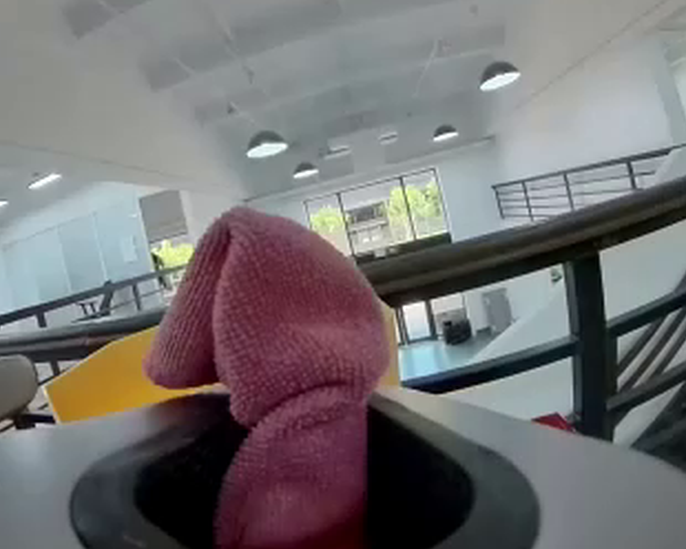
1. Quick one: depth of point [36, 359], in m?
0.64m
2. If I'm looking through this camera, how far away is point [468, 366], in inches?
24in
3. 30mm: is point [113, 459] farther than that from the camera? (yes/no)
yes
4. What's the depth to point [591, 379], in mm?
567mm
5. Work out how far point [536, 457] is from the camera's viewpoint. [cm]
7cm
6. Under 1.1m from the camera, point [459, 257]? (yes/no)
yes
